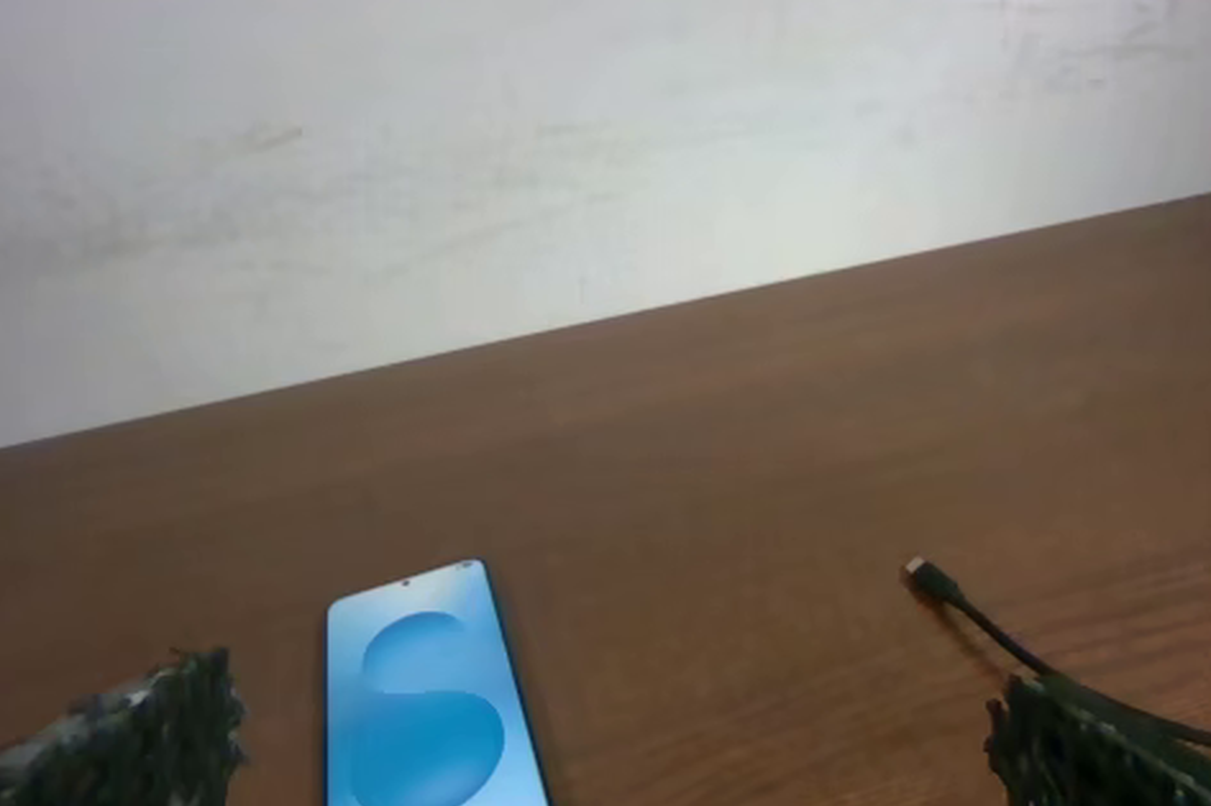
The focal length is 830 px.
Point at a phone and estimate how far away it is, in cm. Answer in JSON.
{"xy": [439, 799], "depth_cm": 28.4}
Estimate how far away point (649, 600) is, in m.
0.369
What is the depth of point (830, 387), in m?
0.513
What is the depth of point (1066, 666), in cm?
30.6
